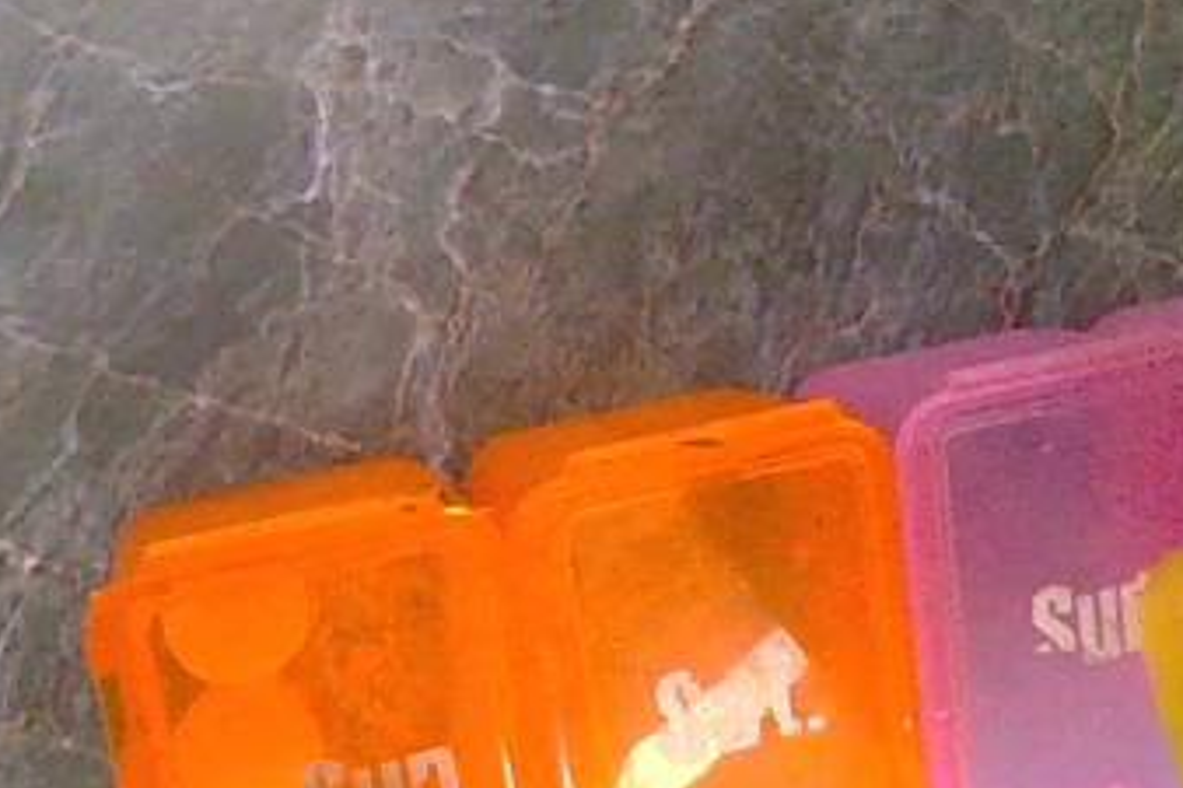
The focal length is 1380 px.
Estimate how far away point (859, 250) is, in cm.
12.0
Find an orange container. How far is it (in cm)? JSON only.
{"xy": [708, 565], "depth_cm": 9.7}
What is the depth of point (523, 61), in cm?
11.3
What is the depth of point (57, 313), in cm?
10.8
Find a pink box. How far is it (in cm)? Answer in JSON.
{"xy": [1065, 460], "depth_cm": 10.2}
